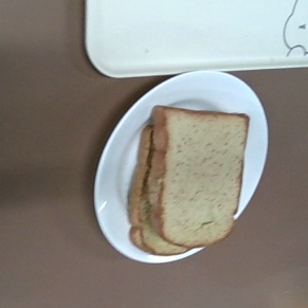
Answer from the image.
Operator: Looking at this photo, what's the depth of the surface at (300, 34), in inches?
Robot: 20 in
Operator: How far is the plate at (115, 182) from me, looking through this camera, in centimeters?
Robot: 42 cm
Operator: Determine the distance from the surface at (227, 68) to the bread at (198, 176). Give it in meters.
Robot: 0.12 m
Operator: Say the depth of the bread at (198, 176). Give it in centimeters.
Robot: 42 cm
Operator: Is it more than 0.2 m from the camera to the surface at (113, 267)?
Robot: yes
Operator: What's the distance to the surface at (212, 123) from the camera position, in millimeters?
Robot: 428 mm
